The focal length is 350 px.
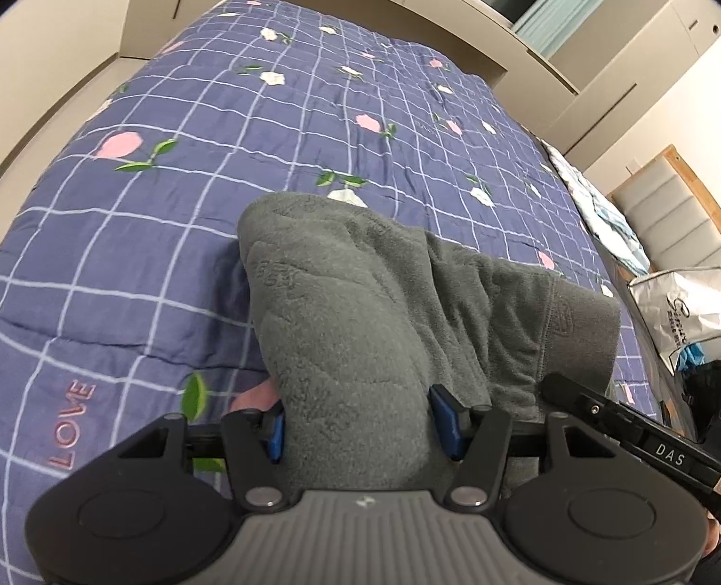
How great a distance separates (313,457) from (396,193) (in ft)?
1.17

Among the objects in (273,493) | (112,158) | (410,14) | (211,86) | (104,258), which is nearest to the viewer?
(273,493)

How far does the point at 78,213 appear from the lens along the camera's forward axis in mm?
202

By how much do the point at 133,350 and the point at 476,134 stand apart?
0.77 m

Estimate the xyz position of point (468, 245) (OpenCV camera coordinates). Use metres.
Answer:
(0.136, -0.061, 0.429)

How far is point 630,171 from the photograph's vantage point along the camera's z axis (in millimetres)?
1685

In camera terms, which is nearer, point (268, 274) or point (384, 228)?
point (268, 274)

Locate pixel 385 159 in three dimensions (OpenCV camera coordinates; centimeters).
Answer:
(3.2, -17.8, 44.1)

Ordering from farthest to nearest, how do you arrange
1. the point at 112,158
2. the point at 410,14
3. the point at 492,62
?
the point at 492,62
the point at 410,14
the point at 112,158

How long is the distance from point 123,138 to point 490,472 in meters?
0.38

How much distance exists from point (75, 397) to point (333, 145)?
379 mm

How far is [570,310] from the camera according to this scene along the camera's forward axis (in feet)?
0.64

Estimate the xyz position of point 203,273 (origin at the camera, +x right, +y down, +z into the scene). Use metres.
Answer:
(-0.113, -0.015, 0.235)

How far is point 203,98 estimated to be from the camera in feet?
1.14

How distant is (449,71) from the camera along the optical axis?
3.096 ft

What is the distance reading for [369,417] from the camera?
11.4cm

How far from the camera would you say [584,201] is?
1.04m

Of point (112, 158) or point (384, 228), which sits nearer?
point (384, 228)

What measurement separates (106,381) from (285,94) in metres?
0.43

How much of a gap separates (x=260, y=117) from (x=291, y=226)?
280 mm

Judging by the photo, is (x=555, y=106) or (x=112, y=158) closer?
(x=112, y=158)

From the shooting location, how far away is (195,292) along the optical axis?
22.5 cm

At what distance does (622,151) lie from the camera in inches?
68.58
